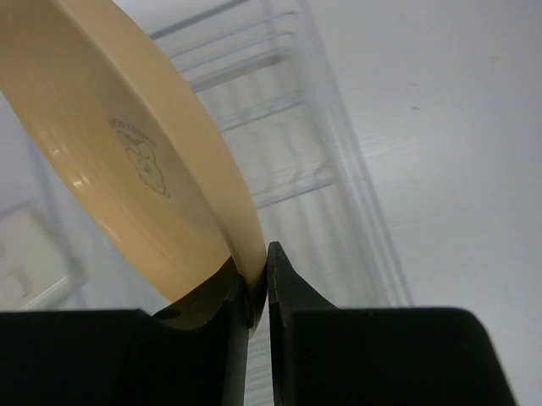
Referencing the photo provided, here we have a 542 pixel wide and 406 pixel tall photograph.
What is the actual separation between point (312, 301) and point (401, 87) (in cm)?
40.3

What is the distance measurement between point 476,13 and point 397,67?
0.376ft

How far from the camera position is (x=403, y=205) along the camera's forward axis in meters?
0.409

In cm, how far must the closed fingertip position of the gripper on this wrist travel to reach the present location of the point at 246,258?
4.1

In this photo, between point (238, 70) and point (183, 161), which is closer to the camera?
point (183, 161)

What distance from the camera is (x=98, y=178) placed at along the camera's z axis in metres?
0.220

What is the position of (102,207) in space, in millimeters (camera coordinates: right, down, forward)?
(-116, 1, 227)

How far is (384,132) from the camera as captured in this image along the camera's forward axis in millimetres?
414

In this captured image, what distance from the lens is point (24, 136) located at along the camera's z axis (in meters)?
0.460

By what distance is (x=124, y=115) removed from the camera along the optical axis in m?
0.163

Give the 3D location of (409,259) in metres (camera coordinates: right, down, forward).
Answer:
(0.166, 0.065, 0.406)

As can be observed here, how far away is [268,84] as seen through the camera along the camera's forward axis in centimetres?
43.0

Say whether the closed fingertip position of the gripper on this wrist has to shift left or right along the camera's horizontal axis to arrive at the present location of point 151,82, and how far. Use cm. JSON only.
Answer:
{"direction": "left", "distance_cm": 2.6}

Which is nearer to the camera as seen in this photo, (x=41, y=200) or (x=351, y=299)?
(x=351, y=299)

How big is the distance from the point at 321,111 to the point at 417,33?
0.153 m

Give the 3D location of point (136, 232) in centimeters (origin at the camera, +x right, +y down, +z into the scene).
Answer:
(-9.2, 1.8, 22.7)

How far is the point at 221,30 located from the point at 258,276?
41.8 cm

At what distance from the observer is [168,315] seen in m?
0.073

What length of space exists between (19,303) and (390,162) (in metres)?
0.485

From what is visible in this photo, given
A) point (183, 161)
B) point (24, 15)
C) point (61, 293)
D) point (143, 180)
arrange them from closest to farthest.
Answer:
point (183, 161)
point (24, 15)
point (143, 180)
point (61, 293)

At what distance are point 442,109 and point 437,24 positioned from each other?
108 millimetres

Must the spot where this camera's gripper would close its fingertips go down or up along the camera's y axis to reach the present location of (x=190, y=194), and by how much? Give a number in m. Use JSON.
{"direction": "up", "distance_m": 0.025}

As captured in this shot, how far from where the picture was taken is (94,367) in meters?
0.030

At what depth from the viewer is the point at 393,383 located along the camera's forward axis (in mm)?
29

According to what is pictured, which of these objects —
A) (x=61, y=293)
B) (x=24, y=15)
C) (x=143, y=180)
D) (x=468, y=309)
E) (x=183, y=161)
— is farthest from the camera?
(x=61, y=293)

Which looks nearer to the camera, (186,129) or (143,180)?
(186,129)

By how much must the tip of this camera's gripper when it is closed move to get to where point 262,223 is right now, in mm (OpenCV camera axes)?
(-7, 4, 276)
